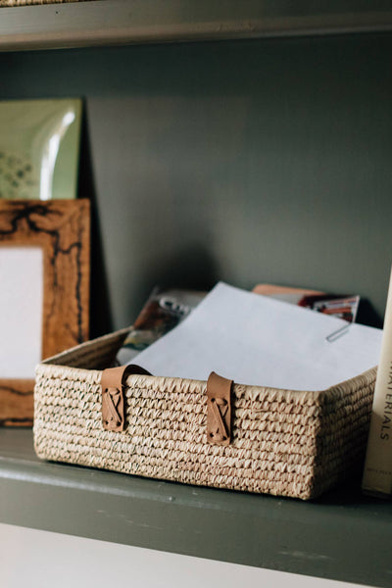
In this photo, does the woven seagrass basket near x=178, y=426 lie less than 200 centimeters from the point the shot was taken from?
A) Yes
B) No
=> A) Yes
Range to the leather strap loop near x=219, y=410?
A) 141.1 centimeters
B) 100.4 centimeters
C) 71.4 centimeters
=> B) 100.4 centimeters
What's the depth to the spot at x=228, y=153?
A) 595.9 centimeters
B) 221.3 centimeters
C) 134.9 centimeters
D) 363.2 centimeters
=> C) 134.9 centimeters
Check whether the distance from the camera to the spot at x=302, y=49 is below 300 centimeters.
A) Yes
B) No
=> A) Yes
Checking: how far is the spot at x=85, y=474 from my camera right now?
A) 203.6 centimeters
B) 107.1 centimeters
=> B) 107.1 centimeters
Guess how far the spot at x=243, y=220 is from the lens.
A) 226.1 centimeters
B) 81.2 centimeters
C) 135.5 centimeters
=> C) 135.5 centimeters
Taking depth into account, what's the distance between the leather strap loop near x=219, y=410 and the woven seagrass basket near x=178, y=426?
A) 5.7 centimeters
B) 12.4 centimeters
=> A) 5.7 centimeters
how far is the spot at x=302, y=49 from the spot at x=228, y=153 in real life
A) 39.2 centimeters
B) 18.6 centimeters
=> B) 18.6 centimeters
